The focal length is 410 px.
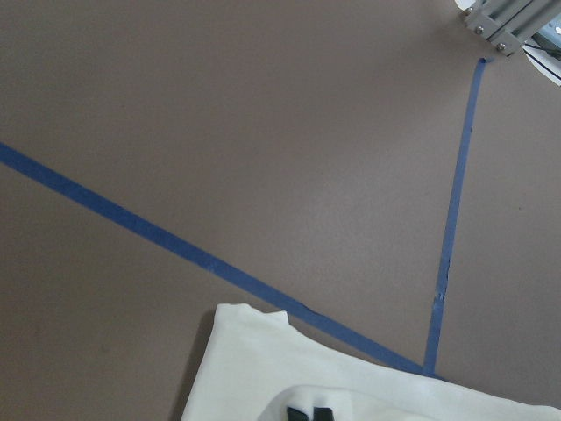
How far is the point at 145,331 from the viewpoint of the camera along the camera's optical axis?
0.734 feet

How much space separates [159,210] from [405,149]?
21.7 cm

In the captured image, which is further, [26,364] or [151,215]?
[151,215]

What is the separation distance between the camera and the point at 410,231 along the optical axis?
324mm

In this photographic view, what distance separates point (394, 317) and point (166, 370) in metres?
0.159

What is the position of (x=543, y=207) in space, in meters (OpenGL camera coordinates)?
(0.259, 0.005, -0.402)

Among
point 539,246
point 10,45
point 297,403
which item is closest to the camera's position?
point 297,403

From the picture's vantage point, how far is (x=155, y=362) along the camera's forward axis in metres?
0.220

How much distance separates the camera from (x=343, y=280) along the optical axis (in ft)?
0.931

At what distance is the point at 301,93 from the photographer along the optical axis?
331 mm

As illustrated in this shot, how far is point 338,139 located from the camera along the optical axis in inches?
12.94

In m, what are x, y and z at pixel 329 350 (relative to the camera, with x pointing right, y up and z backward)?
(0.030, -0.086, -0.256)

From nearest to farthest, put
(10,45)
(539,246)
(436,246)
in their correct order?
(10,45)
(436,246)
(539,246)

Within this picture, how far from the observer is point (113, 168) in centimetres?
25.0

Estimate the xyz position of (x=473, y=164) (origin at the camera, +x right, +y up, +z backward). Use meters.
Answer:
(0.181, 0.046, -0.384)

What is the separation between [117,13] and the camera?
29.1 centimetres

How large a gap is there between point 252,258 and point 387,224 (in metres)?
0.117

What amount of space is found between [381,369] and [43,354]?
0.646ft

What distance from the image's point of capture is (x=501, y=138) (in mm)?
416

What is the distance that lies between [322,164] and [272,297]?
11.2 cm

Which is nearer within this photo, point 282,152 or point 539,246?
point 282,152

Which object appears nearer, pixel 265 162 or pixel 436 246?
pixel 265 162

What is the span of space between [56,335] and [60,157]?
102mm
